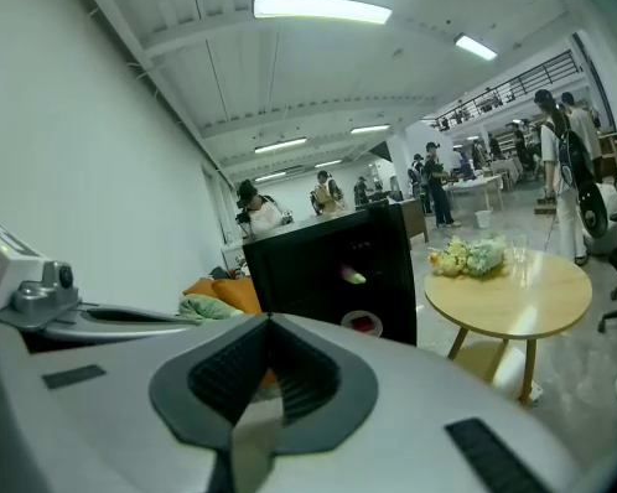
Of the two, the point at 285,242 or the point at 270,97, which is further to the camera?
the point at 270,97

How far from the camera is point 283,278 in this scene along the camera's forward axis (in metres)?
0.490

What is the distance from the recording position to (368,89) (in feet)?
9.184

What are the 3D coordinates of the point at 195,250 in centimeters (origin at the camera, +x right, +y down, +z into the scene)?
(-130.9, 7.4, 192.9)

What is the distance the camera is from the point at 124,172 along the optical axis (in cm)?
81.9

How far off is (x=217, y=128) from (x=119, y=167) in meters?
2.365

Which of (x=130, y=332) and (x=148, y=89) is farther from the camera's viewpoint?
(x=148, y=89)

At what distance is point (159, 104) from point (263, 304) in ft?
8.329

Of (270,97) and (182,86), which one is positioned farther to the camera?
(270,97)

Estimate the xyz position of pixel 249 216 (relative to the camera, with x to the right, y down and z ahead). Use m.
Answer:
(-0.548, -0.282, 1.670)

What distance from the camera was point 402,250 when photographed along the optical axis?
0.479 meters

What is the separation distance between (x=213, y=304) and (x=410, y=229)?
299.9cm

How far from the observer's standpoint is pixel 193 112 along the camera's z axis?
1.955 m

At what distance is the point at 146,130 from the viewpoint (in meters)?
1.118

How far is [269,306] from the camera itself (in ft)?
1.495

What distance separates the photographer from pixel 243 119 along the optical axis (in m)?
2.644

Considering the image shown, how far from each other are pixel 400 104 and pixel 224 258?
4859 mm

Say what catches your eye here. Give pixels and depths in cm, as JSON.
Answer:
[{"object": "black fridge", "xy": [314, 255], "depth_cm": 51.7}]
